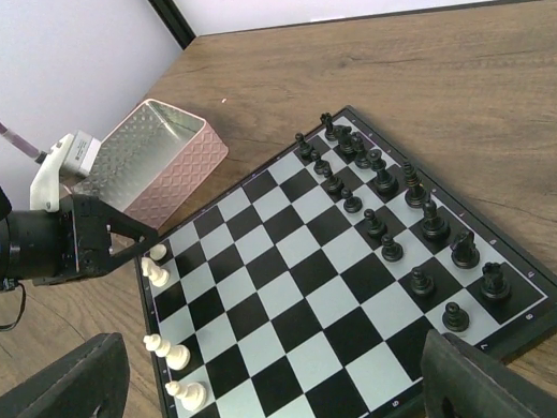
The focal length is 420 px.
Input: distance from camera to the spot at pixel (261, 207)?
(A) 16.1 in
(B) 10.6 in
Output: (A)
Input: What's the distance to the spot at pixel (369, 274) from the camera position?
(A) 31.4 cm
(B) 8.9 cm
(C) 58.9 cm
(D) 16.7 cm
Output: (A)
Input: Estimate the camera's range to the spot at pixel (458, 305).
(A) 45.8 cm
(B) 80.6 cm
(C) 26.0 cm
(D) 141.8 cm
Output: (C)
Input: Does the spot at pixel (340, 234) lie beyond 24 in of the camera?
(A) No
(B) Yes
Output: (A)
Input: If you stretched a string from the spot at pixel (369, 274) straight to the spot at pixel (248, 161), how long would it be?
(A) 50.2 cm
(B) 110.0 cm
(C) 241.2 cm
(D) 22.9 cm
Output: (D)
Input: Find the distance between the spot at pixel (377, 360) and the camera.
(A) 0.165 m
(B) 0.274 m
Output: (B)
